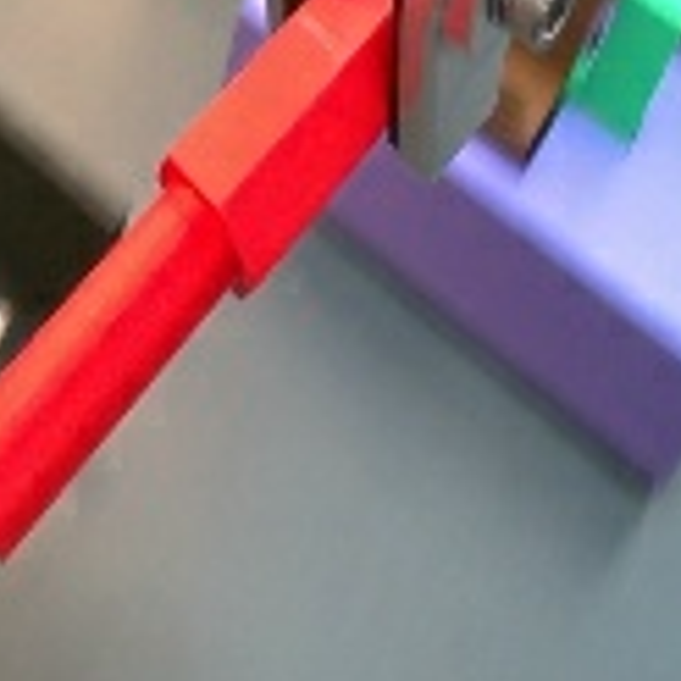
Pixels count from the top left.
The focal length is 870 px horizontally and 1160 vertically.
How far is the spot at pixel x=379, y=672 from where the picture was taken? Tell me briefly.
27.4 centimeters or so.
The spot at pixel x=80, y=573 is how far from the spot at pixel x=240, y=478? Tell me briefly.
Close to 6.0 centimeters.
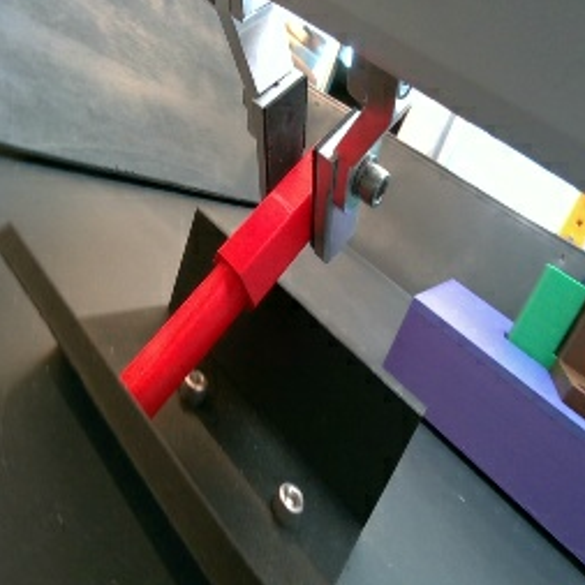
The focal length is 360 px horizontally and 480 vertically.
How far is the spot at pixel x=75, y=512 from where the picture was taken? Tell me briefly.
9.8 centimeters or so.
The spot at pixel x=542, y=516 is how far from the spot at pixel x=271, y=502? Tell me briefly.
Close to 18.4 centimeters.
